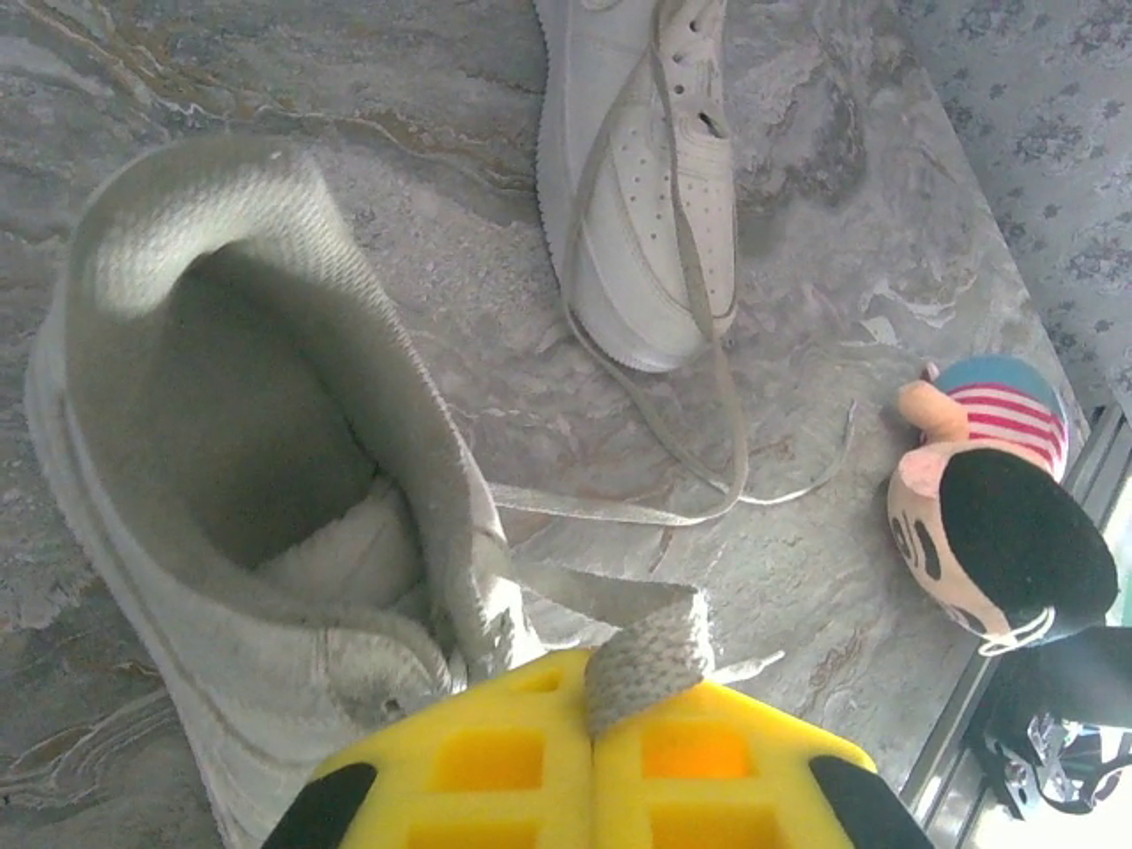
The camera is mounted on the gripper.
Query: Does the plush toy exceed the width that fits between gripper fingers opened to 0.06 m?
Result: Yes.
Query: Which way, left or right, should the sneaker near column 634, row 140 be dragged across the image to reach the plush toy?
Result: Right.
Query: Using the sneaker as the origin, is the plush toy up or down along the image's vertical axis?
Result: Down.
